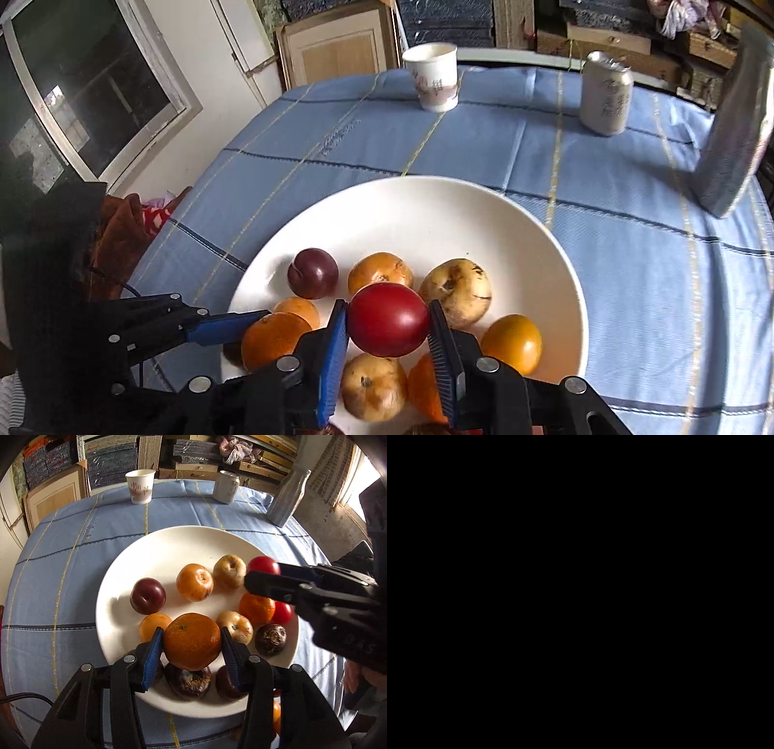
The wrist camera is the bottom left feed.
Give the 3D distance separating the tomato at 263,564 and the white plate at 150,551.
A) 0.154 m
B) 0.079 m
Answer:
A
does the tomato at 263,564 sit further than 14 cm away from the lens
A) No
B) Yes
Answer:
A
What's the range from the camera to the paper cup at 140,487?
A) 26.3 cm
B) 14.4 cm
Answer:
A
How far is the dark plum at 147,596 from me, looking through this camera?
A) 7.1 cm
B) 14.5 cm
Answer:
B
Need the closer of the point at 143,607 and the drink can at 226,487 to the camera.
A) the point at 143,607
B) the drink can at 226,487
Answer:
A
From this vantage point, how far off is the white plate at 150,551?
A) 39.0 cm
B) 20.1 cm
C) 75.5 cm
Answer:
B
